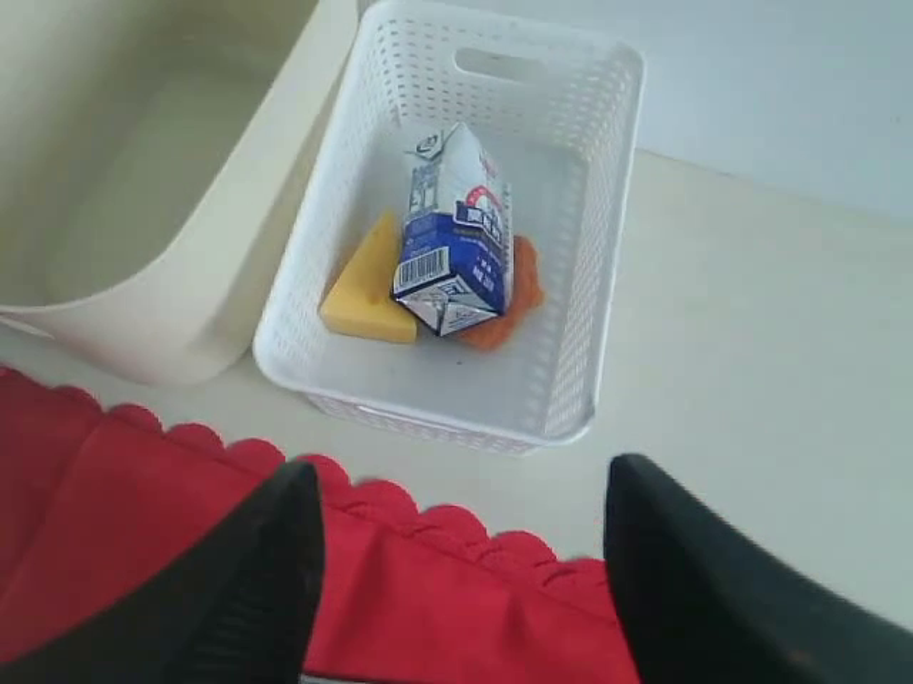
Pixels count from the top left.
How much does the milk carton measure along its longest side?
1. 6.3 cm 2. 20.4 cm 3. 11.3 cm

3

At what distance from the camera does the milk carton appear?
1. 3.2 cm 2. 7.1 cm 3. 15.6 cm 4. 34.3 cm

4

